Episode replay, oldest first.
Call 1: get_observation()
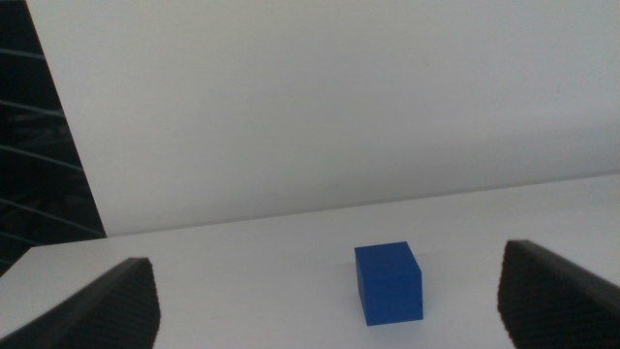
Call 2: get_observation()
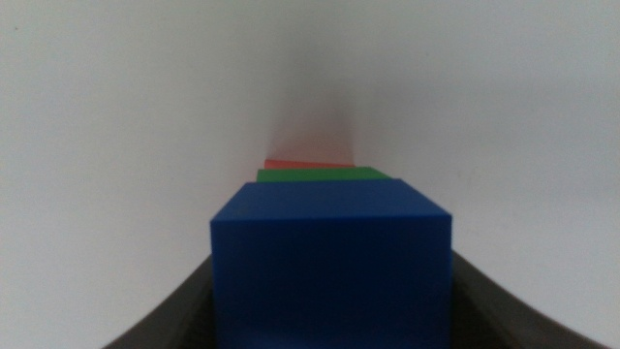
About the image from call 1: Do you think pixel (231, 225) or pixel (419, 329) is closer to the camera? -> pixel (419, 329)
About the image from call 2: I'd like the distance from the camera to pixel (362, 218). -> 3.8 inches
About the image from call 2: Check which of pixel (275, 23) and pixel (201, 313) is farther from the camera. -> pixel (275, 23)
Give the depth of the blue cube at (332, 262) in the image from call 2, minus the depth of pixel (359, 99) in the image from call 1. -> -19.4 inches
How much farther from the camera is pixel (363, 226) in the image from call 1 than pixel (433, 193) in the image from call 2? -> 12.0 inches
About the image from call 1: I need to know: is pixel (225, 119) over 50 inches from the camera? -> no
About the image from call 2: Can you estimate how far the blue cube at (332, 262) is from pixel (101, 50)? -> 7.7 inches
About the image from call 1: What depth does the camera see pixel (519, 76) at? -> 23.2 inches
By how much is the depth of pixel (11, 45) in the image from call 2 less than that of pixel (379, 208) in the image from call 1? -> 14.4 inches
